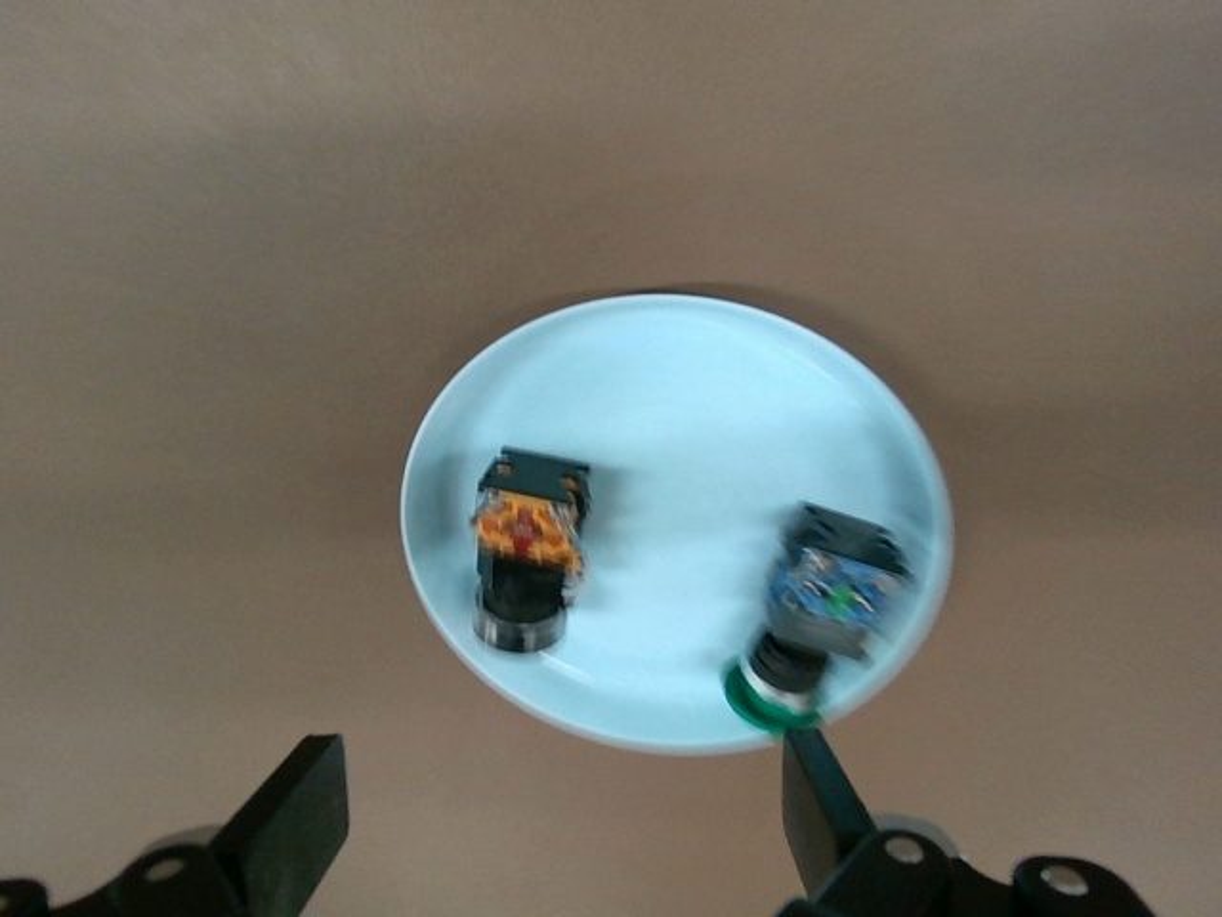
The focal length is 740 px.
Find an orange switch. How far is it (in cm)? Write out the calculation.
Location: (529, 545)
Edge pixels: (519, 652), (535, 452)
Apparent size = sqrt((535 - 519)**2 + (652 - 452)**2) = 201 px
Real size ~ 6.9 cm
Distance = focal length * real size / apparent size = 740 * 6.9 / 201 = 25.4 cm
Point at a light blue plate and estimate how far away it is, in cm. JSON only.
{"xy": [678, 514], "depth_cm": 25.9}
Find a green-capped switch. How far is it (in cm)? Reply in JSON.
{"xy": [820, 608], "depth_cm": 23.8}
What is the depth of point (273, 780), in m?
0.130
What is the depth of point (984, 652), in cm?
27.2
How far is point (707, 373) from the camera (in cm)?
23.1
